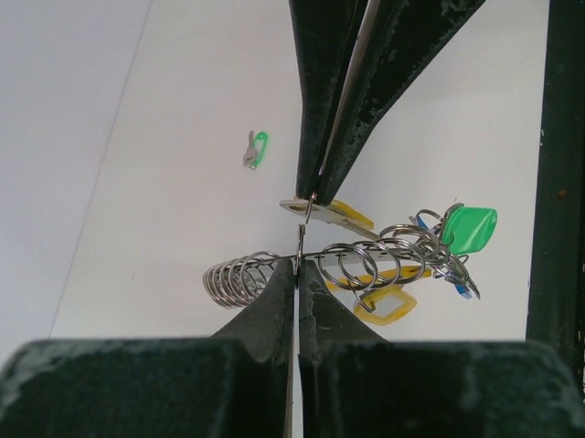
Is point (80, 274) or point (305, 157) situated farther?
point (80, 274)

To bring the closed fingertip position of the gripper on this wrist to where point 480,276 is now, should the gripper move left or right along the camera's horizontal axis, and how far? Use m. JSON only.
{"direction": "right", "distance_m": 0.169}

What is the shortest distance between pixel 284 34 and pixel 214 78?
0.440ft

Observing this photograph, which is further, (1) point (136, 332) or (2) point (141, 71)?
(2) point (141, 71)

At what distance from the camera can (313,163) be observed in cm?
11.7

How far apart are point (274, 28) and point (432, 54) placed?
1.839ft

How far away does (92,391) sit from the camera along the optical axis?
0.103 feet

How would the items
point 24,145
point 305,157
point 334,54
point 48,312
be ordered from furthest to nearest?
point 48,312, point 24,145, point 305,157, point 334,54

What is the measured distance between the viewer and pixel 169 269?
1.862ft

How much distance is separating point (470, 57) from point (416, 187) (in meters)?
0.153

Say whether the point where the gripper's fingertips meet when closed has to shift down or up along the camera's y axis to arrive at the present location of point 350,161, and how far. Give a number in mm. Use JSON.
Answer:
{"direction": "up", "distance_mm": 35}

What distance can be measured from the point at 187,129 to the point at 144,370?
63.6 centimetres

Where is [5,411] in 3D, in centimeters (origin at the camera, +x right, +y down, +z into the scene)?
(-2.2, 1.5, 3.1)

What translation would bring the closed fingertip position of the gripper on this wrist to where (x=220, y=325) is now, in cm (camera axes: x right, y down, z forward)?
(-9.1, 11.4, 34.3)

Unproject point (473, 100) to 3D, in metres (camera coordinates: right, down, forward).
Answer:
(0.186, -0.121, 0.398)

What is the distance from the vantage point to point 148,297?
1.892ft

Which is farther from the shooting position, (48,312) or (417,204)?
(48,312)

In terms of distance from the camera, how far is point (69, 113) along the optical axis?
2.258 ft

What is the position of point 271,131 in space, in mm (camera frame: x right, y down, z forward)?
(-28, -118, 534)

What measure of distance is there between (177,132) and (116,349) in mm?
649

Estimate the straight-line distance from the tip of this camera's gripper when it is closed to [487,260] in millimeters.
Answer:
269

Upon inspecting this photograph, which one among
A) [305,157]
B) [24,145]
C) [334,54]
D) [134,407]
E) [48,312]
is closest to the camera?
[134,407]

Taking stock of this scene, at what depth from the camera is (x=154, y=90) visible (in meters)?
0.708

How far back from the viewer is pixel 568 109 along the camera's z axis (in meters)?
0.353

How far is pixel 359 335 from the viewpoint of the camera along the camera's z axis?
8.0 cm

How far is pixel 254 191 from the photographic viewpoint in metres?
0.522

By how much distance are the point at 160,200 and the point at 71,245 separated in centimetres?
21.7
